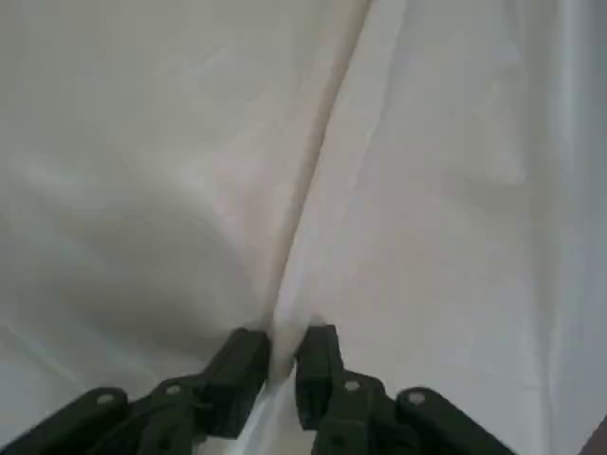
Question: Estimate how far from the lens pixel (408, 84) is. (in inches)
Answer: about 6.9 in

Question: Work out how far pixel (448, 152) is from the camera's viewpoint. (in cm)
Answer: about 18.5 cm

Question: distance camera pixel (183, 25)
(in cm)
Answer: about 14.3 cm

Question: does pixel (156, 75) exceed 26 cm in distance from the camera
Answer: no

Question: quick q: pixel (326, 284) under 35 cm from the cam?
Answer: yes

